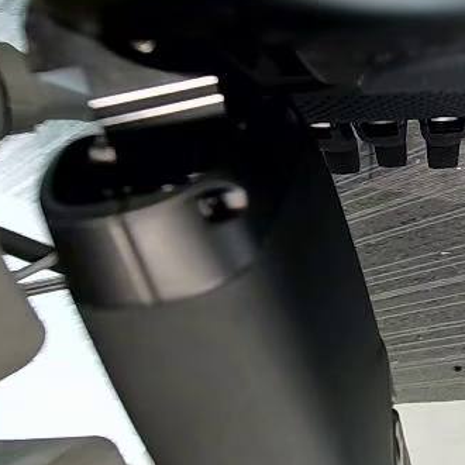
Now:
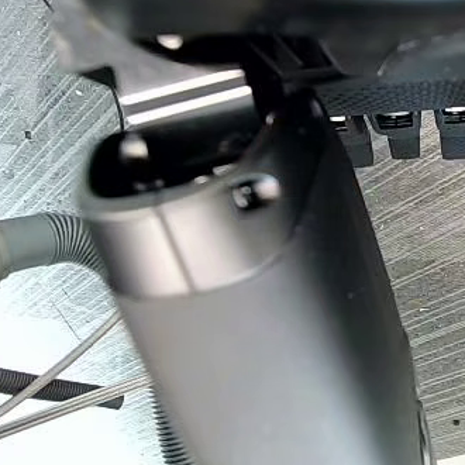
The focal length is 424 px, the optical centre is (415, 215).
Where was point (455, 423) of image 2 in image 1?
[456, 369]
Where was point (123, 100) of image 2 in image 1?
moved
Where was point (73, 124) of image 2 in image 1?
hidden
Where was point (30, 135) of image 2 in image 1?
hidden
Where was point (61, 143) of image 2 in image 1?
hidden
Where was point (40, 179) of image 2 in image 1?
hidden
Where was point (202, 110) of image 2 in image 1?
moved
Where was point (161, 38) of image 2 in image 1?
moved
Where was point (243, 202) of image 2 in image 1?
moved
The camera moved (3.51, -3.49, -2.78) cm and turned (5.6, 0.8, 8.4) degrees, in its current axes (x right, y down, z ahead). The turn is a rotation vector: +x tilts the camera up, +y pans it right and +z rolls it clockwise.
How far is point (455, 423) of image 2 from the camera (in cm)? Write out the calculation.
In image 1: (456, 369)
Lens distortion: small
Corrected for the turn = (456, 369) rotated by (-5.6, -0.8, -8.4) degrees = (478, 410)
Shift in x = 478 - 455 = 23 px
Pixels from centre = 478 - 415 = 63 px
Depth = (focal length × move right - pixels from centre × move ahead) / shift = (424 × 3.51 - 63 × (-2.78)) / 23 = (1488.24 - (-175.14)) / 23 = 1663.38 / 23 = 72.3 cm
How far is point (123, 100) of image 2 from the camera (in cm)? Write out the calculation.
In image 1: it moved, so can't triangulate
Depth ≈ 5.2 cm
